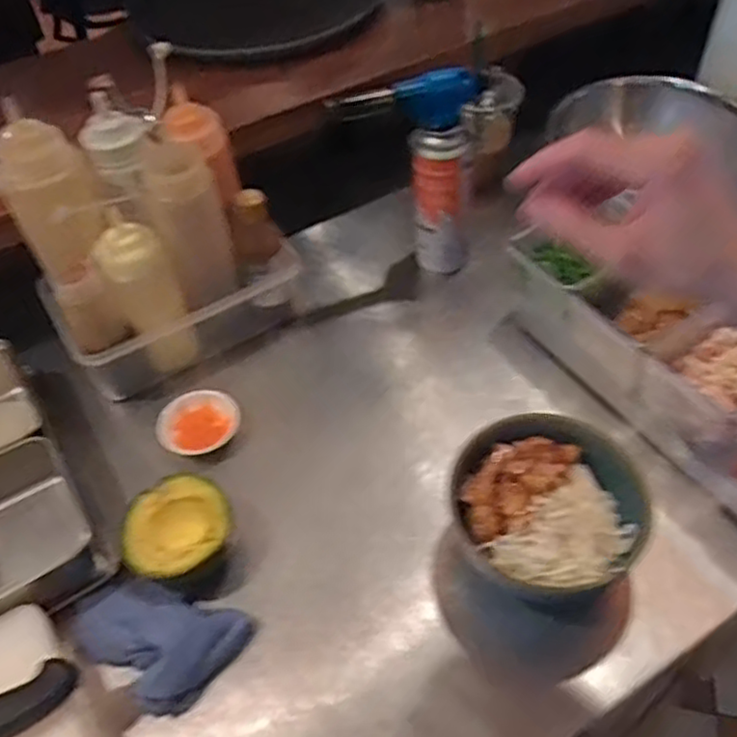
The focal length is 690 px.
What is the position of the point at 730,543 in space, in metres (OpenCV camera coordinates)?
(0.314, 0.152, 0.603)

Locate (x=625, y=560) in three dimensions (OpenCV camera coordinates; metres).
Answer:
(0.202, 0.151, 0.545)

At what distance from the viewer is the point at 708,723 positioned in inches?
48.13

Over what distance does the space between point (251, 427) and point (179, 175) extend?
25.6 cm

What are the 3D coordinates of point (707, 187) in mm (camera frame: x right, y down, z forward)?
(163, -87, 335)

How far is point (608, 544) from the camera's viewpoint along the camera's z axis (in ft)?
1.763

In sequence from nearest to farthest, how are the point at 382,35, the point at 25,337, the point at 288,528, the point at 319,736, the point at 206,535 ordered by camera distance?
the point at 319,736
the point at 206,535
the point at 288,528
the point at 382,35
the point at 25,337

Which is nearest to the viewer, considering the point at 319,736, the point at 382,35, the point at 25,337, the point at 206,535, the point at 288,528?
the point at 319,736

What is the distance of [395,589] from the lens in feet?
1.939

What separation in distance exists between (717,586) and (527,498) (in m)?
0.183

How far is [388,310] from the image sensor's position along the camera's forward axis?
32.40 inches

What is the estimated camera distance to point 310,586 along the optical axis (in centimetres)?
59.6

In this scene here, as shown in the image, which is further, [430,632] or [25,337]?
[25,337]

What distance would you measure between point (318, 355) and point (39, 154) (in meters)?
0.323

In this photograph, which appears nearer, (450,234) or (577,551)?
(577,551)

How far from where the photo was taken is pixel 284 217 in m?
1.441

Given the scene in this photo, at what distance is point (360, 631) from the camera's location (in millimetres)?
565

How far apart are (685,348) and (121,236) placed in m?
0.535

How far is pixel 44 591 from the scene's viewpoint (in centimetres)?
56.3

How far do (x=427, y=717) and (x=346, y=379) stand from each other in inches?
12.80

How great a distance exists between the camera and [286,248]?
76.8cm

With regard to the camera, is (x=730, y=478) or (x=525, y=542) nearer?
(x=525, y=542)

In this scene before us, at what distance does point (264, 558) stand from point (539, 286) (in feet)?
1.218
